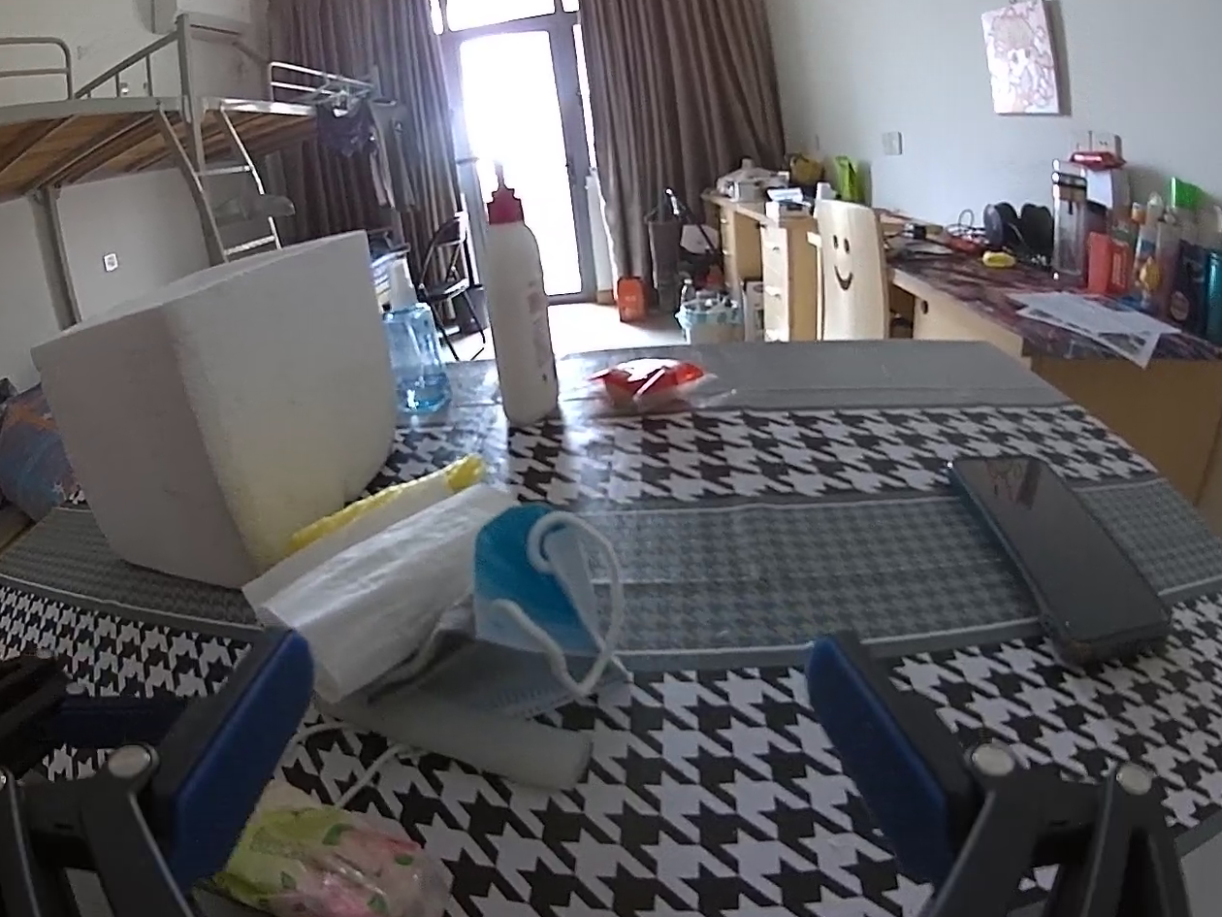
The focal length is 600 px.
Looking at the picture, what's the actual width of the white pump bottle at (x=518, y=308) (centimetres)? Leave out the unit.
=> 4.1
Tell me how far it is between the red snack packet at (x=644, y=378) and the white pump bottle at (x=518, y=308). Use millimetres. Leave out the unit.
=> 106
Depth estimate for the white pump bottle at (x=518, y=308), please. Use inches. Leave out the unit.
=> 16.0
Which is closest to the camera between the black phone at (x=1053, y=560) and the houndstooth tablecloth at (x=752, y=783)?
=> houndstooth tablecloth
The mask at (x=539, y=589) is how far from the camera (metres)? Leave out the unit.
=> 0.166
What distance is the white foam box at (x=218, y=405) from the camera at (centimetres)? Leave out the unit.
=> 24.6
